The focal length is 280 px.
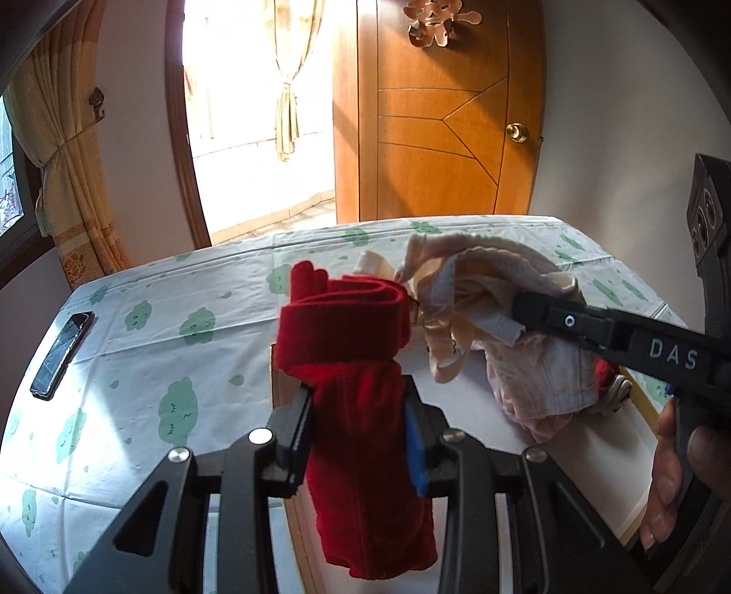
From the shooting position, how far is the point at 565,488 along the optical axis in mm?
48

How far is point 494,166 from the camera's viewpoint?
73.4cm

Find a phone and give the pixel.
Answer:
[62,350]

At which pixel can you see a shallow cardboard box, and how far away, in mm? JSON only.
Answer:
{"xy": [293, 517], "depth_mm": 121}

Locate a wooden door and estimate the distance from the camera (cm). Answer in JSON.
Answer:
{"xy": [439, 114], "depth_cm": 75.8}

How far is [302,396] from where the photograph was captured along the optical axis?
102 millimetres

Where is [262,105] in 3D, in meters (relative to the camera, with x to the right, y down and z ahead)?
(-0.855, -1.875, 1.915)

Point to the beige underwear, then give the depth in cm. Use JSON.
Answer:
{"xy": [480, 292], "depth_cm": 13.3}

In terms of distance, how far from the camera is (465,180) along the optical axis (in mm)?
835

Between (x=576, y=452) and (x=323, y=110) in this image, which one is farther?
(x=323, y=110)

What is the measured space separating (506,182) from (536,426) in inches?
33.02

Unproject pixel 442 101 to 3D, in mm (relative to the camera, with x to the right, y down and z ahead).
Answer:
(291, -720, 721)

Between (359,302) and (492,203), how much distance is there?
90.5 cm

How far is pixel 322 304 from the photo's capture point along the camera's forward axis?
11.2 centimetres

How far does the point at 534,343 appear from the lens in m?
0.12

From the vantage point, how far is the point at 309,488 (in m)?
0.10

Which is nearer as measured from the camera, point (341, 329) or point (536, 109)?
point (341, 329)

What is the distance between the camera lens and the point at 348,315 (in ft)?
0.37

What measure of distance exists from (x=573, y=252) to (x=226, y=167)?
8.357 ft

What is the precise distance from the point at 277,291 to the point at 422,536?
0.929 feet

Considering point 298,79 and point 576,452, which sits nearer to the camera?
point 576,452
